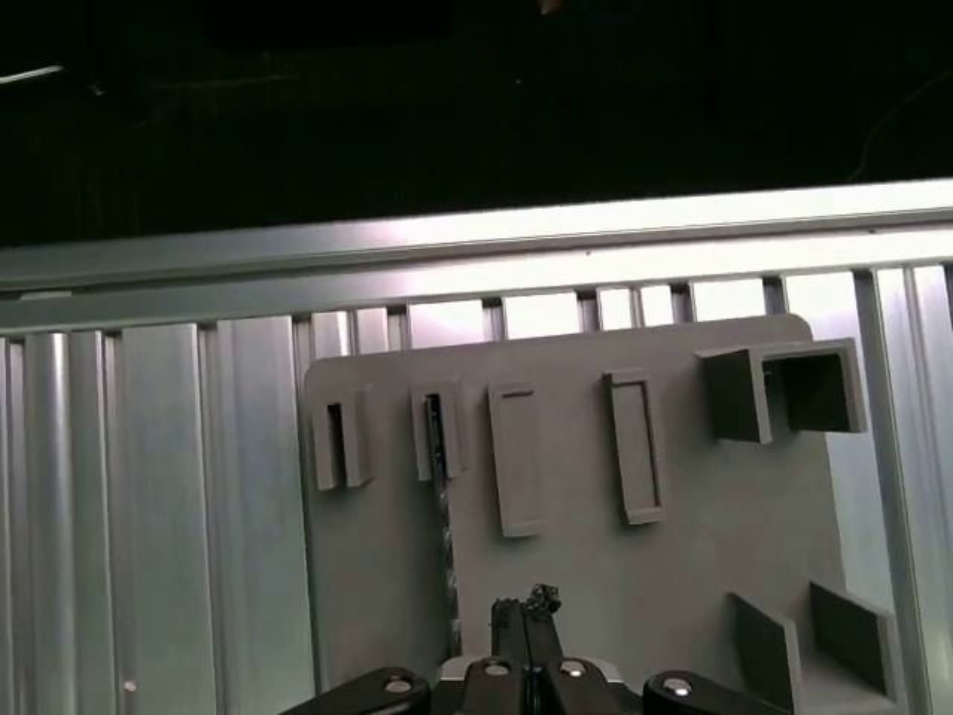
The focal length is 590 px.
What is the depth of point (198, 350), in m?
0.240
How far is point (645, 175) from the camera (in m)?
1.046
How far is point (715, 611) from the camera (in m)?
0.231
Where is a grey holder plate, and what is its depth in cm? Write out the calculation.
Pixel: (687, 542)
Opposite edges: (318, 548), (833, 514)
Apparent size = sqrt((833 - 318)^2 + (548 - 514)^2) = 516 px
Actual size: about 20.6 cm
Distance = focal length * actual size / apparent size = 590 * 20.6 / 516 = 23.6 cm
